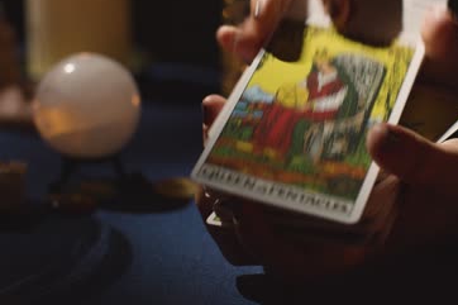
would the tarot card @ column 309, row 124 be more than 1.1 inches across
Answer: yes
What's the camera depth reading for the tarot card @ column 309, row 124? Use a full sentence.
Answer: The tarot card @ column 309, row 124 sits 16.9 inches from the camera.
